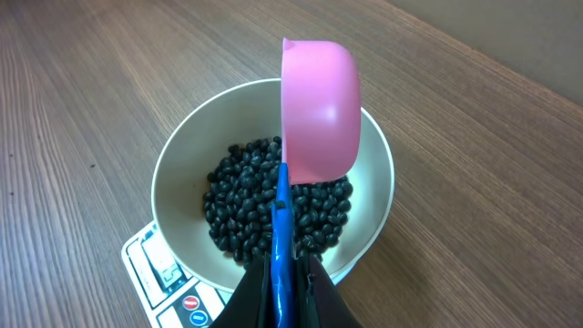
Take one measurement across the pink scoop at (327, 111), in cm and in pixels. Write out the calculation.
True span ≈ 3.4 cm
Edge pixels: (281, 111), (360, 111)
Apparent span = 360 - 281 = 79 px
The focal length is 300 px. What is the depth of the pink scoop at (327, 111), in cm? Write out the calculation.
Distance = focal length * true span / apparent span = 300 * 3.4 / 79 = 12.9 cm
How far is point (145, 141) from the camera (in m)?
0.362
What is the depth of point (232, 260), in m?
0.232
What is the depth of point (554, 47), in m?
0.313
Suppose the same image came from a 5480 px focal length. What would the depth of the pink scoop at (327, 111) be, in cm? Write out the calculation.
Distance = focal length * true span / apparent span = 5480 * 3.4 / 79 = 235.8 cm
